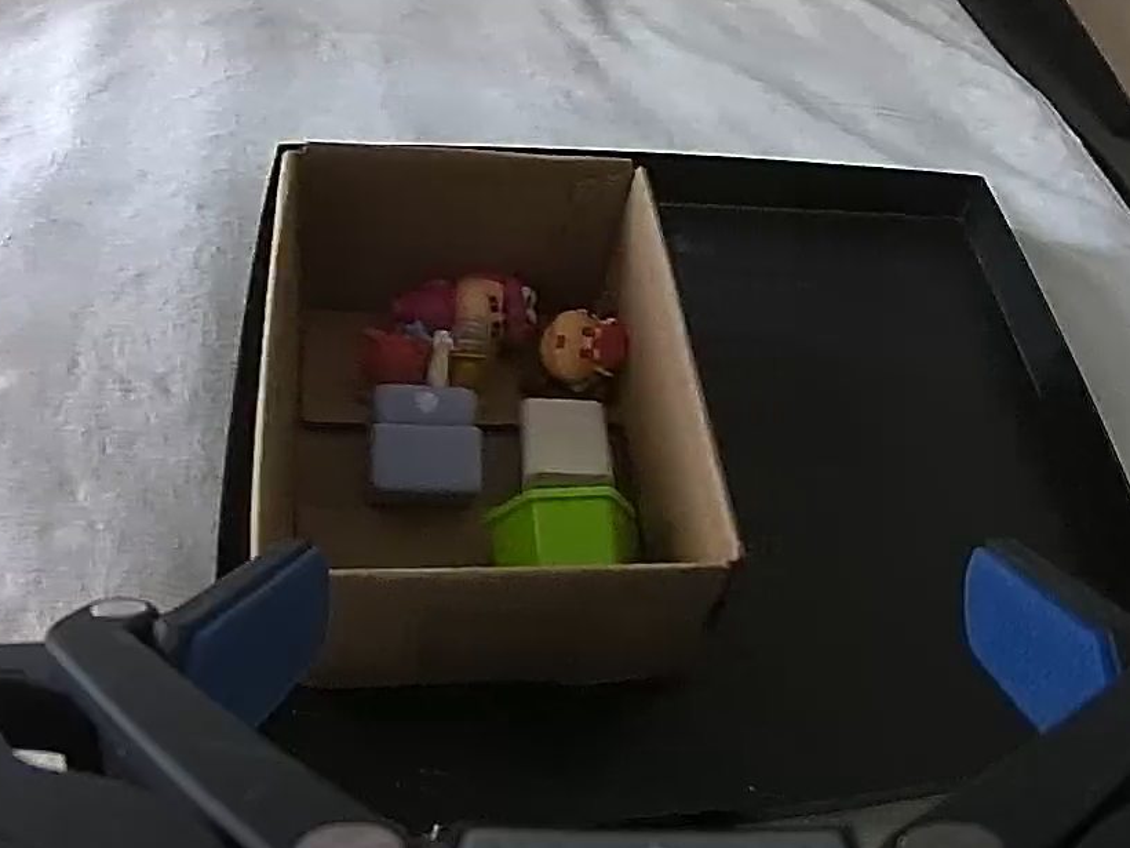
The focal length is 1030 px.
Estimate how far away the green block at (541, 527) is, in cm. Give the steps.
Real span ≈ 5.0 cm
Edge pixels: (490, 530), (636, 524)
Span in pixels = √((636 − 490)² + (530 − 524)²) = 146 px
Distance from the camera = focal length × real span / span in pixels = 1030 × 5.0 / 146 = 35.3 cm
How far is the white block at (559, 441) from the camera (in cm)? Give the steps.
Real span ≈ 3.3 cm
Edge pixels: (521, 443), (608, 439)
Span in pixels = √((608 − 521)² + (443 − 439)²) = 87 px
Distance from the camera = focal length × real span / span in pixels = 1030 × 3.3 / 87 = 39.1 cm
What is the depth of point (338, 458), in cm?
38.2
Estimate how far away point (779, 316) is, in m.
0.496
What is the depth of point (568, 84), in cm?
62.4
